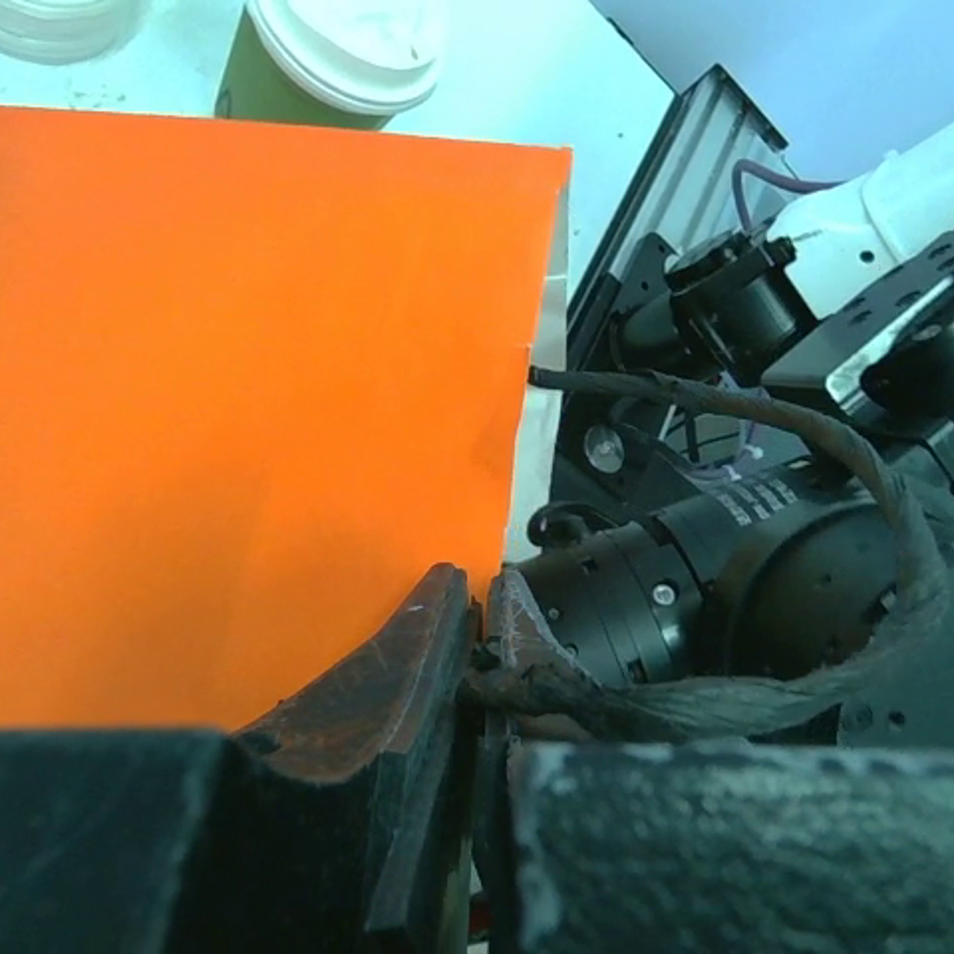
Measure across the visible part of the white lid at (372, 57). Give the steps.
True span: about 7.1 cm
Opposite edges: (271, 57), (440, 57)
Span in the image = 440 - 271 = 169 px
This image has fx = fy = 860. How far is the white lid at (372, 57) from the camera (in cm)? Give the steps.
Distance from the camera = focal length * true span / span in the image = 860 * 7.1 / 169 = 36.1 cm
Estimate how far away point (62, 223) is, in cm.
21.2
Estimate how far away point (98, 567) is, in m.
0.174
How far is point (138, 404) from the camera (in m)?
0.189
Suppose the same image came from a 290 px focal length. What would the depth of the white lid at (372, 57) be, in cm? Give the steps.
Distance from the camera = focal length * true span / span in the image = 290 * 7.1 / 169 = 12.2 cm
